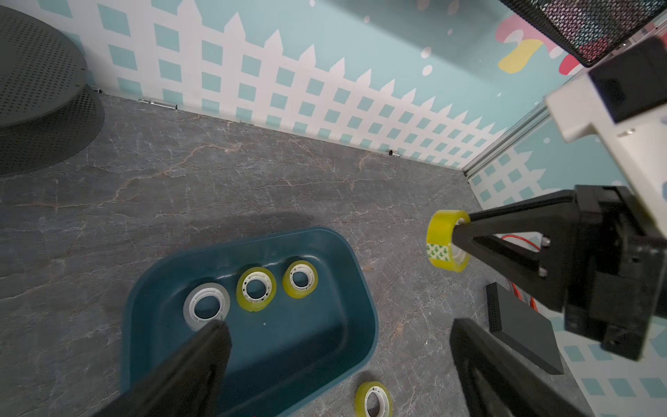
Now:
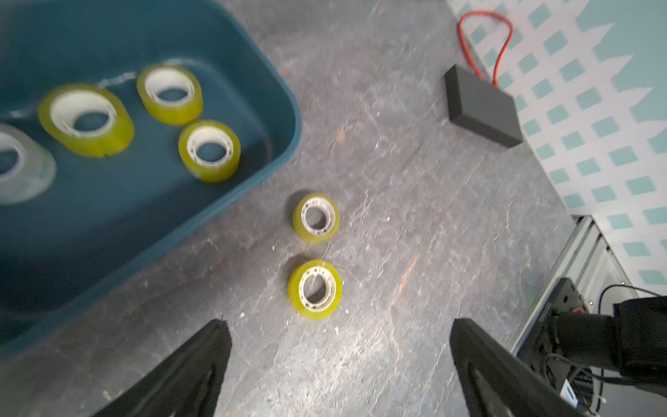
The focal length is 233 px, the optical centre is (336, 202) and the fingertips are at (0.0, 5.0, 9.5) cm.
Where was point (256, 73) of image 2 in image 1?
[359, 285]
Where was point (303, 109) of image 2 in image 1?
[377, 301]
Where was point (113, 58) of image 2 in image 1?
[279, 253]
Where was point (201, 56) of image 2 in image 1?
[323, 257]
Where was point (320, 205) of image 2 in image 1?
[377, 393]
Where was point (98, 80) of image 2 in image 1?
[267, 263]
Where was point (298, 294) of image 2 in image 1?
out of view
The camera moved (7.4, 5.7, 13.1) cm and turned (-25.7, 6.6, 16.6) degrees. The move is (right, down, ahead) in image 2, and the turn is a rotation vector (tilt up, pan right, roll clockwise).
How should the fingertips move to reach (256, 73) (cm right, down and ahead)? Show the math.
Same point in image 1: (359, 285)
Lens distortion: small, but non-square pixels can throw off triangulation
Estimated depth ≈ 20.7 cm
Right of the camera ≈ -7.1 cm
Down from the camera ≈ -10.7 cm
From the fingertips = (right, down, depth) − fingertips = (-7.1, -10.7, 20.7) − (0.0, 5.0, 9.5) = (-7.1, -15.7, 11.2) cm
Between the fingers? no
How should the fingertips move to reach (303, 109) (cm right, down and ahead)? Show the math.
Same point in image 1: (377, 301)
Lens distortion: small, but non-square pixels can throw off triangulation
Estimated depth ≈ 28.0 cm
Right of the camera ≈ -3.9 cm
Down from the camera ≈ -10.4 cm
From the fingertips = (right, down, depth) − fingertips = (-3.9, -10.4, 28.0) − (0.0, 5.0, 9.5) = (-3.9, -15.4, 18.5) cm
Between the fingers? no
